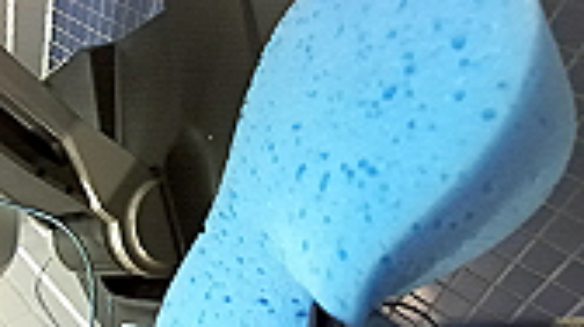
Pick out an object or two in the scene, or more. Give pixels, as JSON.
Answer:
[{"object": "sponge", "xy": [384, 165]}]

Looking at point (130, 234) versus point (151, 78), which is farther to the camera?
point (151, 78)

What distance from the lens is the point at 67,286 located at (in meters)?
0.967

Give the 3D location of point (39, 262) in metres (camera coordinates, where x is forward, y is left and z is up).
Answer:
(0.981, 0.794, -0.314)

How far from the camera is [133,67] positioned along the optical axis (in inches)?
19.54

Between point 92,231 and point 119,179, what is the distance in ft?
0.216

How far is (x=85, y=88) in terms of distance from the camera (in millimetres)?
502

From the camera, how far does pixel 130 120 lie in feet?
1.603

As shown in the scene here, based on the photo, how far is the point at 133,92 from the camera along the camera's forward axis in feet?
1.602

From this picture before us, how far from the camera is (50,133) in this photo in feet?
1.012

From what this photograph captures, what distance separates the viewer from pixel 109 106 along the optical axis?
0.500 m

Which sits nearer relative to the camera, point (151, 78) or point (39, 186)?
point (39, 186)

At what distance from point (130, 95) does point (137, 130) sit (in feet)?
0.204

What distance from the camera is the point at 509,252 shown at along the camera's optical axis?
0.489 m

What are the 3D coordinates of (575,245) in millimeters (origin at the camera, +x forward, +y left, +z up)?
(446, -433, -117)

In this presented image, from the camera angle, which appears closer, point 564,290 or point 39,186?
point 39,186

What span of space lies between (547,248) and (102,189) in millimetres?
626

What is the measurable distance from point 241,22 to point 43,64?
3.753 ft
